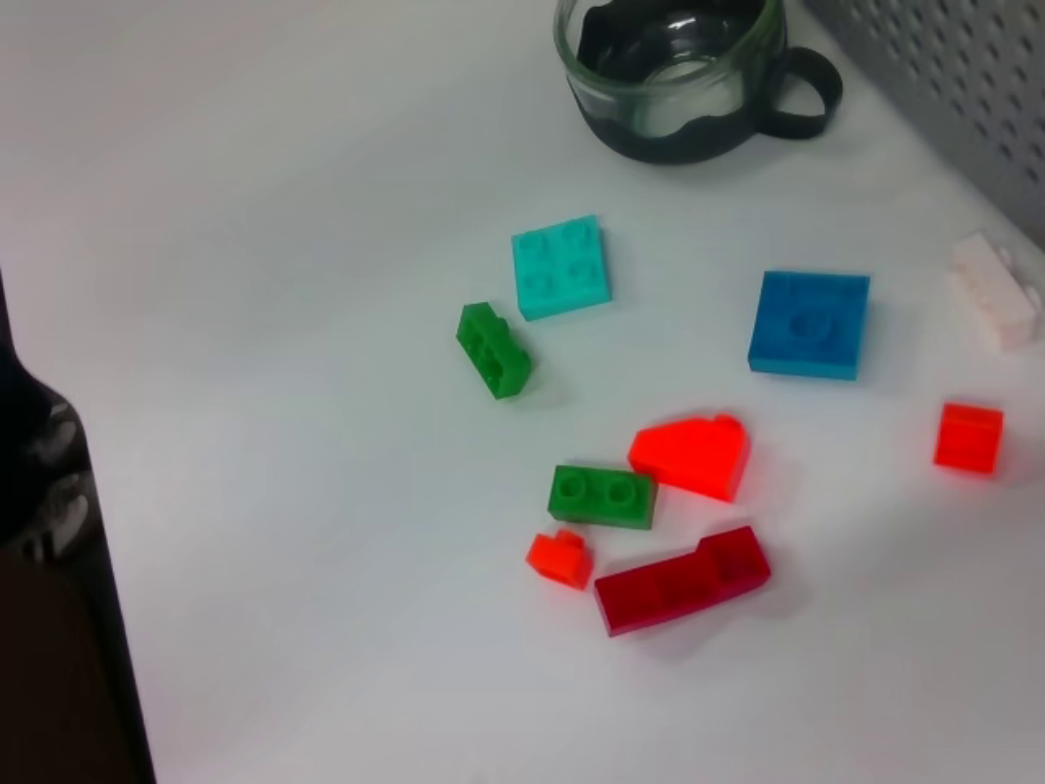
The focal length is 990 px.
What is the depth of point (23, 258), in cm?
45.0
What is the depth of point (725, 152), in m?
0.35
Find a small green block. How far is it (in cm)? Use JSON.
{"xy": [600, 497], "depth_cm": 30.5}
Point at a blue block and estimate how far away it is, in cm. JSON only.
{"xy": [810, 311], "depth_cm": 30.8}
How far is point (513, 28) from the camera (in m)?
0.41
